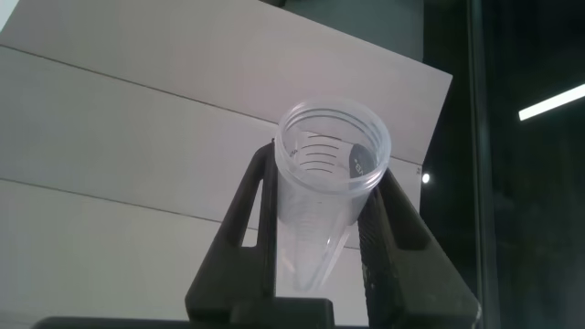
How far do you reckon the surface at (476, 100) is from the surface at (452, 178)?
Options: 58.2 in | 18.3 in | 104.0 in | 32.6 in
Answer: 32.6 in
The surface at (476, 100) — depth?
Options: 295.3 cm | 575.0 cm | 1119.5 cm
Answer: 295.3 cm
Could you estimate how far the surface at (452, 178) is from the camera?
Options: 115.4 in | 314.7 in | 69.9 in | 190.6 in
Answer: 115.4 in
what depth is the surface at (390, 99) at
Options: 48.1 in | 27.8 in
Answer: 48.1 in
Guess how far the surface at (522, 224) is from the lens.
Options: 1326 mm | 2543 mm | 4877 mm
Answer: 2543 mm
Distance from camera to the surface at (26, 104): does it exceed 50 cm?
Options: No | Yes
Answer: Yes
